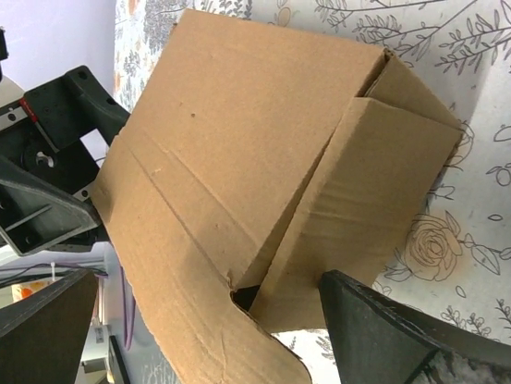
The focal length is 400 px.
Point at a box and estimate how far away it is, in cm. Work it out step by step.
Location: (283, 143)
Opposite edges: (167, 357), (340, 39)
Size in the image = sqrt((340 - 167)^2 + (357 - 39)^2) = 362 px
Actual size ≈ 13.7 cm
Distance from the camera = focal length * actual size / size in the image = 400 * 13.7 / 362 = 15.1 cm
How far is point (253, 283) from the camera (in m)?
0.143
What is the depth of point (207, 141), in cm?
18.1
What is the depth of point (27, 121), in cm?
31.8
